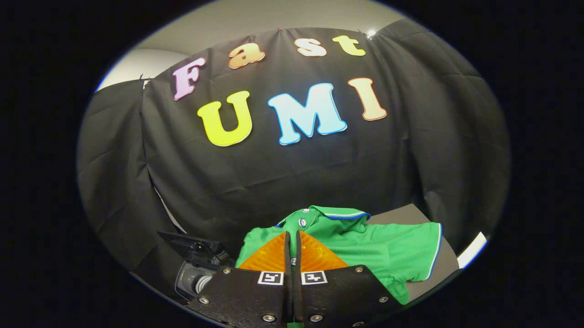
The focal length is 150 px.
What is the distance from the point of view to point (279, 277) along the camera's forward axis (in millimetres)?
62

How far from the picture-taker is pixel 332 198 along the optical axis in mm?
831

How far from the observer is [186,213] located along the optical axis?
722 mm

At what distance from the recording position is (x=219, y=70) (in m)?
0.614

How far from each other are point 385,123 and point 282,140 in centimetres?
58.0

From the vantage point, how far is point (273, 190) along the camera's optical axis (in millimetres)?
824

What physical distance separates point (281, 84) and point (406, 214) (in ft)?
2.671

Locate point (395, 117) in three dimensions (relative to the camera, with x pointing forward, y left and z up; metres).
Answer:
(0.665, -0.569, 0.347)

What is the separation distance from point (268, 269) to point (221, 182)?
0.824 metres

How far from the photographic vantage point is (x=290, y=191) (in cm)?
82.8

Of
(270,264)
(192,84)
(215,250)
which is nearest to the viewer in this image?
(270,264)

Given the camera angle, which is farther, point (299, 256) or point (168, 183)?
point (168, 183)

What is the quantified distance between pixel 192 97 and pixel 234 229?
3.278 ft

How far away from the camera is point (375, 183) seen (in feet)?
2.604

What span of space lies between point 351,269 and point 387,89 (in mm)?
963

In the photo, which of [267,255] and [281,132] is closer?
[267,255]

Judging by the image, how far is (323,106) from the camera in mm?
674

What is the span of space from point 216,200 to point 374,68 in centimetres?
132.8

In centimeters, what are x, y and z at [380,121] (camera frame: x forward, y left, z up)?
(67.9, -45.8, 30.1)

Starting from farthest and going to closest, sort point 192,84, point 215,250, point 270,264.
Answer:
point 192,84 → point 215,250 → point 270,264

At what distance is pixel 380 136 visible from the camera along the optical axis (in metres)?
0.704

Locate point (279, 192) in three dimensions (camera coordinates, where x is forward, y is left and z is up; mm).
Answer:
(827, 92, -144)

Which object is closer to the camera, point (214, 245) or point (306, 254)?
point (306, 254)
